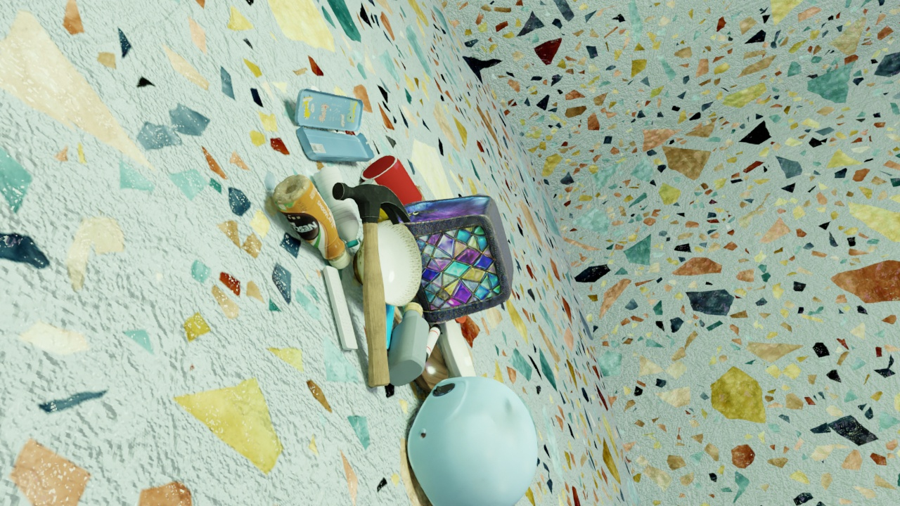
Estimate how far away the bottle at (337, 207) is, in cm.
106.0
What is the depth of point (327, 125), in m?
1.14
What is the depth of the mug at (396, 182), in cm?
128.1
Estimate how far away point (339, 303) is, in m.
0.96
